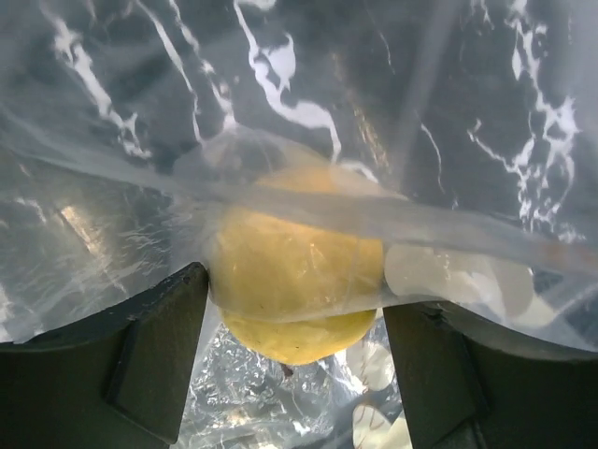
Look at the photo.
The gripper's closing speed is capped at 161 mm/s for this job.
distance from camera to the spot @ (299, 271)?
Answer:
approximately 12.6 cm
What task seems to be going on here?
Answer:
Handling a round item with a plastic bag
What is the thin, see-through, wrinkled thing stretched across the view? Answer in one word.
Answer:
Plastic
What's the distance between pixel (258, 247) and the spot @ (299, 271)?
Answer:
approximately 1.7 cm
Which one is farther, camera-wise: pixel (299, 417) or pixel (258, 247)?
Answer:
pixel (299, 417)
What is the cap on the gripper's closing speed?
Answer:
161 mm/s
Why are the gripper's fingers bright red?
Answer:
They aren't red; the gripper's fingers are black.
